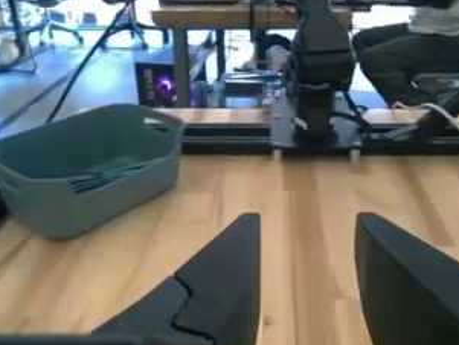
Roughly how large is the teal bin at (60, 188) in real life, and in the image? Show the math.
Real size ≈ 20.6 cm
Edges: (3, 199), (180, 141)
Apparent size = √((180 − 3)² + (199 − 141)²) = 186 px
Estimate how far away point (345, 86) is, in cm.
67.5
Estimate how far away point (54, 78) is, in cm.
391.7
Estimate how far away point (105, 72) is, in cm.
378.9
